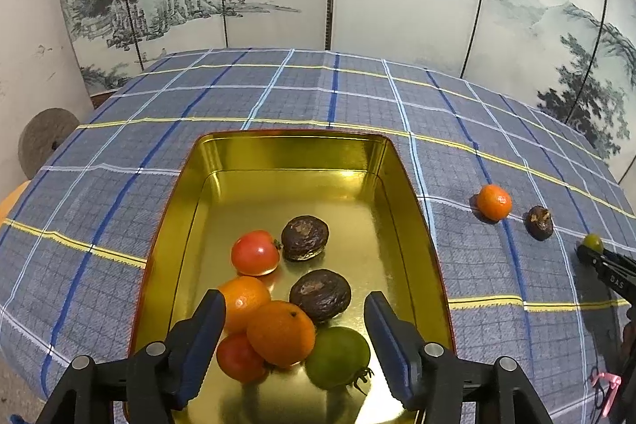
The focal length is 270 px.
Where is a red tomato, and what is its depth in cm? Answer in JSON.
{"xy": [253, 254], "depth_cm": 18.1}
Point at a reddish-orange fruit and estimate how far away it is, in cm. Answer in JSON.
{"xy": [492, 200], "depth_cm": 21.3}
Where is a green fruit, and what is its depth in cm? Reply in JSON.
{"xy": [340, 358], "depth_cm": 13.3}
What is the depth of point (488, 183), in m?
0.265
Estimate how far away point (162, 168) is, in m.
0.276
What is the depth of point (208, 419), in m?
0.133
